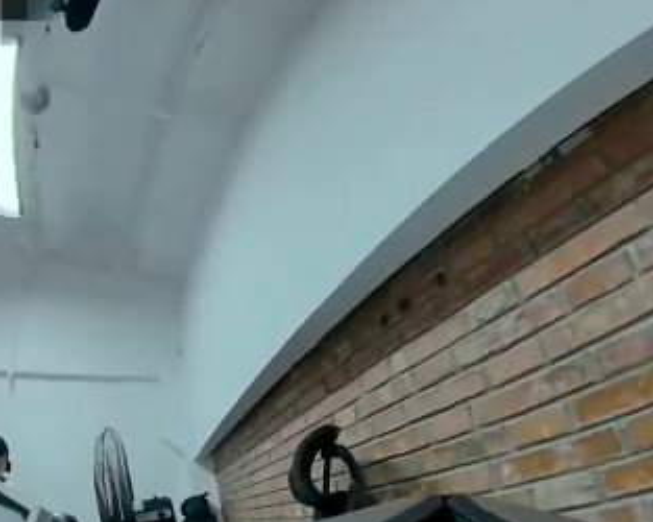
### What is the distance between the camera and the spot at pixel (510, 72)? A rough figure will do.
Approximately 42 cm.

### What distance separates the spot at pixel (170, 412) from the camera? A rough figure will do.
Approximately 245 cm.

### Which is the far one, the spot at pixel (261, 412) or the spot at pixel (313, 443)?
The spot at pixel (261, 412).

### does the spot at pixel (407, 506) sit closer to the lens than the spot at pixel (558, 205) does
Yes.

